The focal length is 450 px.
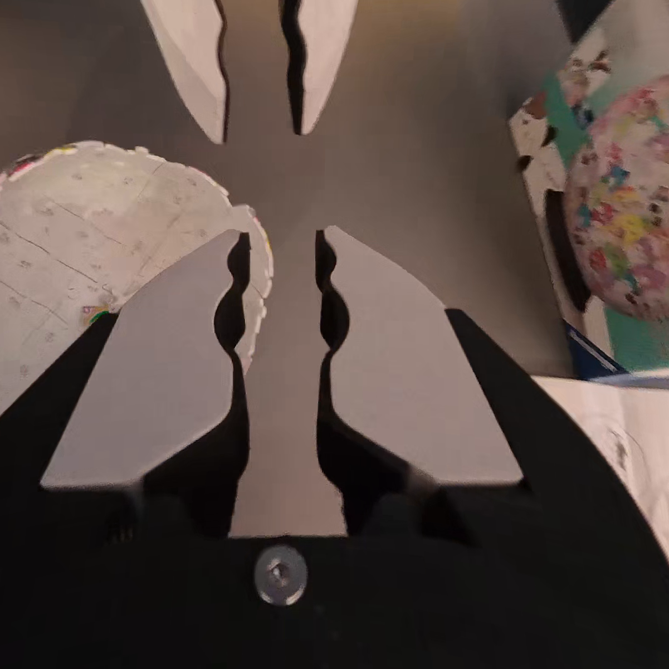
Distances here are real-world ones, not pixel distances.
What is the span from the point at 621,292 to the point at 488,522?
0.788 ft

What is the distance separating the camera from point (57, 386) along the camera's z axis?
76 millimetres

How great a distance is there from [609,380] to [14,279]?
30.8 cm

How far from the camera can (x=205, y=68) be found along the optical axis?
0.141 meters

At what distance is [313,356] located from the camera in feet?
0.880

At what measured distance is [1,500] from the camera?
0.201 ft

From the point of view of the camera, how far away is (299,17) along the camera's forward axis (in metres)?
0.145

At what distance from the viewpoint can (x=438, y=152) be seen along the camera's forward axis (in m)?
0.314

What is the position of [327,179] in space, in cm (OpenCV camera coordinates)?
(-0.6, -10.7, 29.3)

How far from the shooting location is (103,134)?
10.44 inches

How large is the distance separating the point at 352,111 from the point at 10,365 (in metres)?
0.268

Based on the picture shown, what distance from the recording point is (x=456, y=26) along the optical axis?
344mm

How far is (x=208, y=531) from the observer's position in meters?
0.237

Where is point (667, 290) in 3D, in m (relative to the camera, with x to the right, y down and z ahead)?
(0.158, -0.025, 0.234)

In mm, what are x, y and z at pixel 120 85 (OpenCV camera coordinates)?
(-150, -174, 274)
